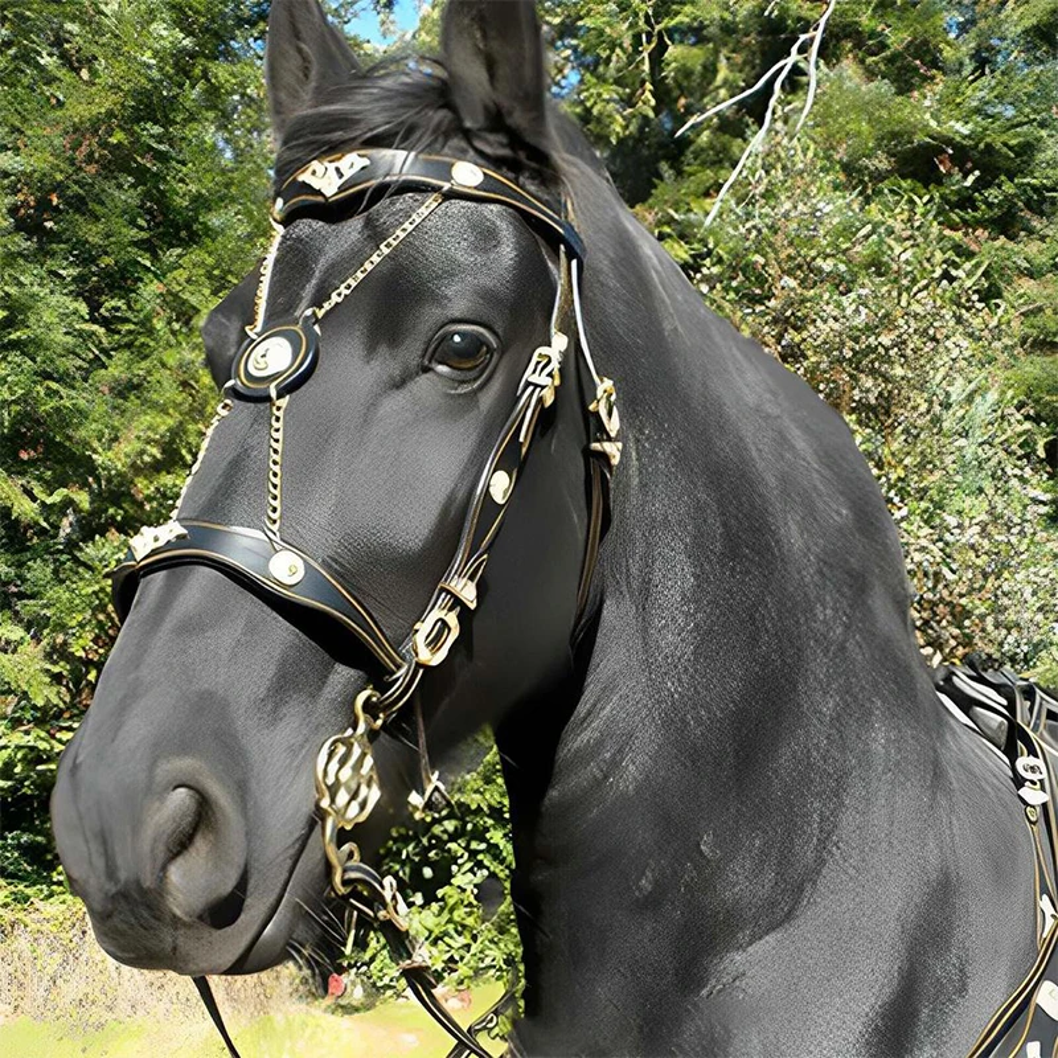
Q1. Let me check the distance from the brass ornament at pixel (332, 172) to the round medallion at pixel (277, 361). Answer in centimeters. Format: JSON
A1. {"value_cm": 15.7}

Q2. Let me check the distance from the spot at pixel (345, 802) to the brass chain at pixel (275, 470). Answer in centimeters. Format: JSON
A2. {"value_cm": 22.5}

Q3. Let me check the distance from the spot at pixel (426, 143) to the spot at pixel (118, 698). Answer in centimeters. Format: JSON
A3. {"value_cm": 45.9}

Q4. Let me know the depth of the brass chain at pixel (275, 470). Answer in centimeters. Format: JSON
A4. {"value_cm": 108.9}

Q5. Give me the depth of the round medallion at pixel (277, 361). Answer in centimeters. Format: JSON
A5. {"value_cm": 111.1}

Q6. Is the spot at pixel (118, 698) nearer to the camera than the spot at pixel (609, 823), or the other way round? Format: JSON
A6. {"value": "spot at pixel (118, 698)"}

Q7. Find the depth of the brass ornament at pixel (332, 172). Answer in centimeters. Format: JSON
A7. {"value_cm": 117.2}

